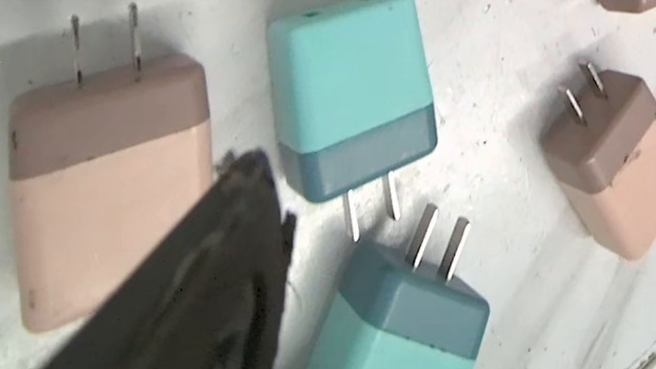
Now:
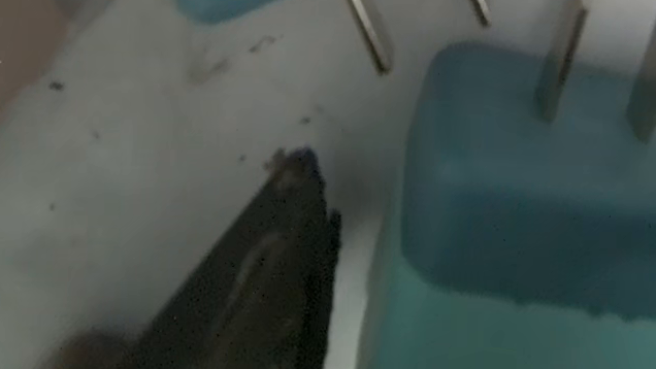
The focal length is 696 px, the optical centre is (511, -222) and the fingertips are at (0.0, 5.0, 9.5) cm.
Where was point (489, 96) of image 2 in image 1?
[398, 252]
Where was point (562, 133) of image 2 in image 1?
[423, 268]
